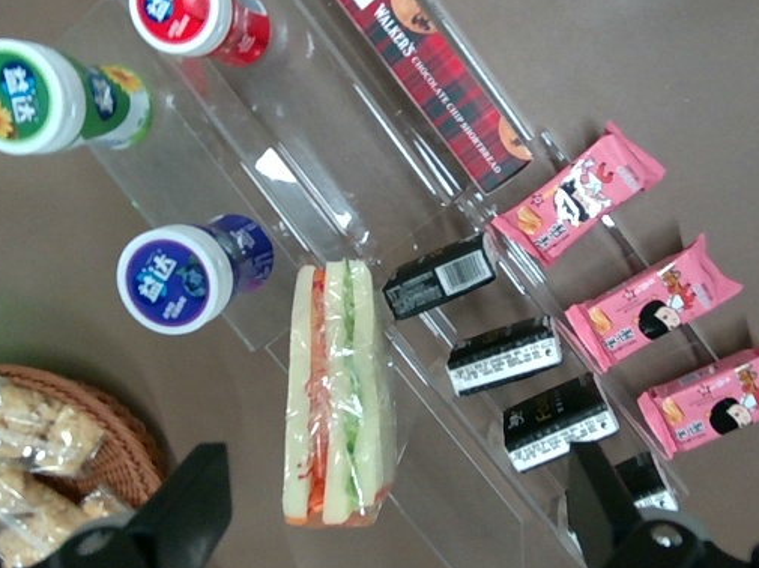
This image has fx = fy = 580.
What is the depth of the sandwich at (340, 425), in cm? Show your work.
Actual size ≈ 14.9 cm
Edge pixels: (340, 260), (340, 525)
Size in pixels = 525 - 260 = 265 px
Depth = focal length * actual size / size in pixels = 580 * 14.9 / 265 = 32.6 cm
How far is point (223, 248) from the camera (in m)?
0.307
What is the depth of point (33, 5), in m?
0.504
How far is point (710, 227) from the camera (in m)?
0.490
